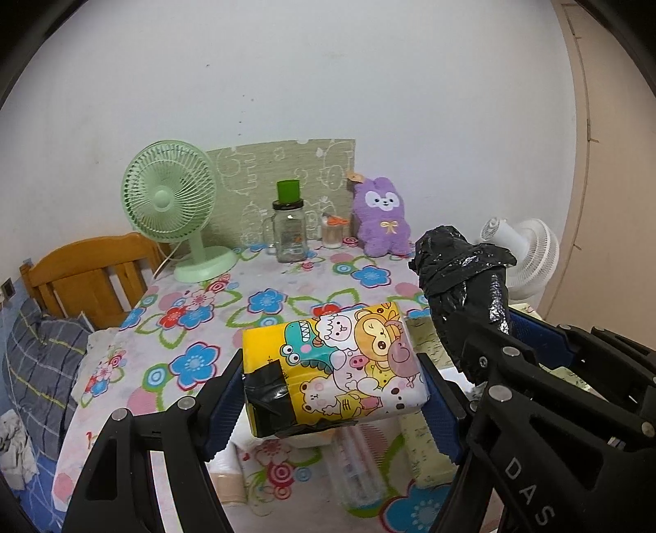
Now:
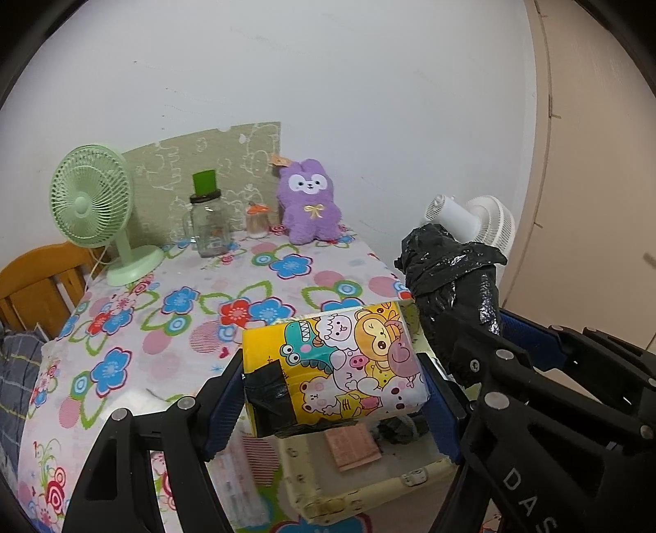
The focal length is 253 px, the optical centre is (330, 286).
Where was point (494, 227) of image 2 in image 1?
[541, 249]
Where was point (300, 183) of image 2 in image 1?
[376, 199]
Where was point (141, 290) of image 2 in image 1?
[219, 288]
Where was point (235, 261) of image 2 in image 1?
[315, 268]
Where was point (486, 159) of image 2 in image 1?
[533, 182]
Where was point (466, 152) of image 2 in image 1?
[515, 176]
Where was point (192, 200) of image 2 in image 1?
[275, 206]
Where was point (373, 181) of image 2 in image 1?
[435, 201]
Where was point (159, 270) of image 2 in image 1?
[235, 271]
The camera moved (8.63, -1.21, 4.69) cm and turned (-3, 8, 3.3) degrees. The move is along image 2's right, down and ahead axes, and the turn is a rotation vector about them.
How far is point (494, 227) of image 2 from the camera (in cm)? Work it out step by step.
Same point in image 1: (541, 249)
Lens distortion: too large to triangulate
Estimated depth ~ 57.9 cm
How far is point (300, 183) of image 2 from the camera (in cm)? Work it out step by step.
Same point in image 1: (376, 199)
Lens distortion: too large to triangulate
Estimated depth ~ 54.7 cm
